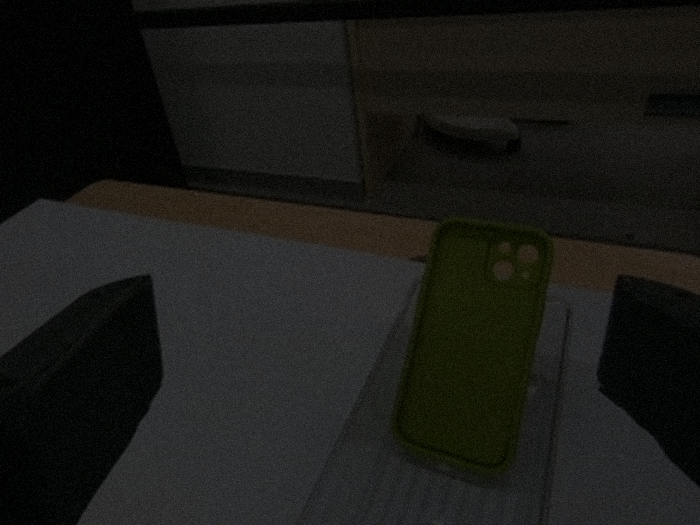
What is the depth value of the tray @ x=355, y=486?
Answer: Looks like 11.5 in.
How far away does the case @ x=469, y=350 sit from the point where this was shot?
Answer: The case @ x=469, y=350 sits about 11.9 in away.
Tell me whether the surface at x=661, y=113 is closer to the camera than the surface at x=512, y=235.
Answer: Nope
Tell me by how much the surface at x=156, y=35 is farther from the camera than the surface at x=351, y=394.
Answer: Approximately 50.3 in.
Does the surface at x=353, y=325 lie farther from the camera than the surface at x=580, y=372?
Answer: Yep
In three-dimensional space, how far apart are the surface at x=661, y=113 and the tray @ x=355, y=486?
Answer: approx 52.2 in
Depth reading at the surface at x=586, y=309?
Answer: Roughly 15.1 in.
